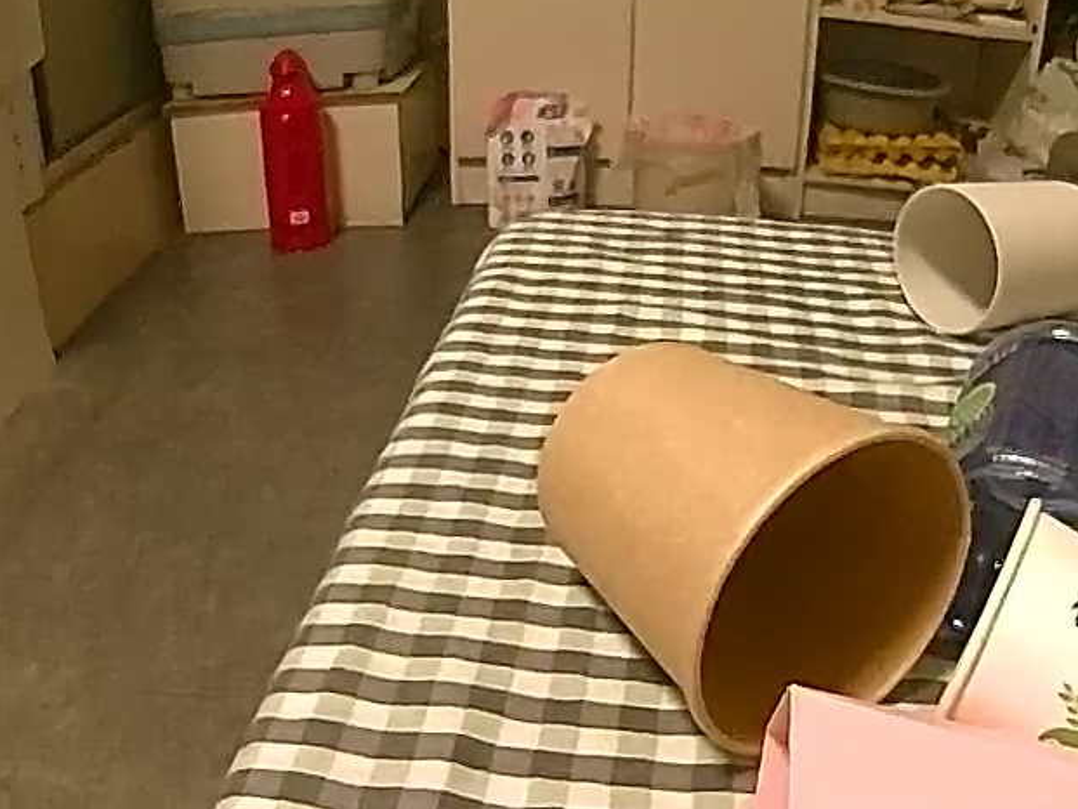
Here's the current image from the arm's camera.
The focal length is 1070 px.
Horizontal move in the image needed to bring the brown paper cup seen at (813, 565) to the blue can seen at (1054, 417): right.
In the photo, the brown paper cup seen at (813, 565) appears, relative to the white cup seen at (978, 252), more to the left.
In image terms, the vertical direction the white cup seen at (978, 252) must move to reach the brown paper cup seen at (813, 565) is down.
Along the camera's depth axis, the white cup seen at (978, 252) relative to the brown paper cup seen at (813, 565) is farther.
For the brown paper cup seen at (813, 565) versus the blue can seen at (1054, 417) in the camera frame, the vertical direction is down.
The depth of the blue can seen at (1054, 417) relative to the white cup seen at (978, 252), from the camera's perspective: closer.
